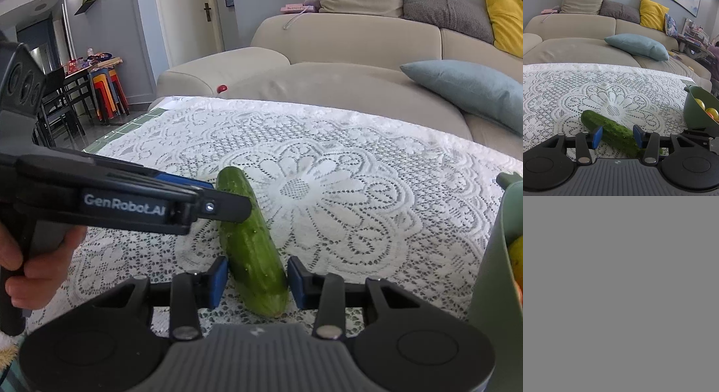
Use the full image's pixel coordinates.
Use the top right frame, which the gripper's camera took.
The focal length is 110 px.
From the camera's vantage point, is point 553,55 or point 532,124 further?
point 553,55

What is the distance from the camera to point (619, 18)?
1022 millimetres

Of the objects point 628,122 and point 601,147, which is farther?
point 628,122

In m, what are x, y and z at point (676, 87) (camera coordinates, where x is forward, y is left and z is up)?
(0.460, -0.246, 0.048)

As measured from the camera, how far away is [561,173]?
44 mm

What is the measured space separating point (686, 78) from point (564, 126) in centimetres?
75.3

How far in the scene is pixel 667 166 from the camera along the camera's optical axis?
50 mm

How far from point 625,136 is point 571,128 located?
101 mm

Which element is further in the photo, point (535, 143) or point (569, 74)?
point (569, 74)

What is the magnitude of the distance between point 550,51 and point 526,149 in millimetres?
533

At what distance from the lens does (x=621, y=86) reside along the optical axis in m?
0.348

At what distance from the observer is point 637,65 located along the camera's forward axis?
0.620 m

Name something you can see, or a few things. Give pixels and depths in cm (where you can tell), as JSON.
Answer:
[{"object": "white lace tablecloth", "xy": [541, 96]}, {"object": "green bowl", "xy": [692, 114], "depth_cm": 23.0}]

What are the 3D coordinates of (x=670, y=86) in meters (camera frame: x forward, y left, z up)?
(0.448, -0.212, 0.048)

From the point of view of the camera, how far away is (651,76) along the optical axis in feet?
1.571

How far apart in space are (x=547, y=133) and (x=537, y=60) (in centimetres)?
42.8

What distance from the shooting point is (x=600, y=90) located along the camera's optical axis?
1.002 ft

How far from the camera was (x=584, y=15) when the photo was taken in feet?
2.843
